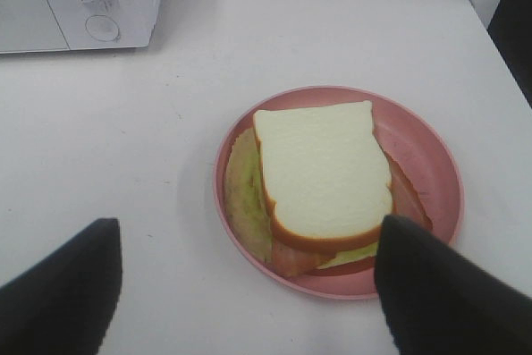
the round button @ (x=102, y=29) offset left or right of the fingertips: Left: 154 millimetres.
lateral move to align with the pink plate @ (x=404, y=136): Right: 154 millimetres.
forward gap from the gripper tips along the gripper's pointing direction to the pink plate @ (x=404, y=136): 292 millimetres.
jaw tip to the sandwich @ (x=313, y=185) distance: 236 millimetres.
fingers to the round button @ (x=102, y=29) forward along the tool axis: 409 millimetres.
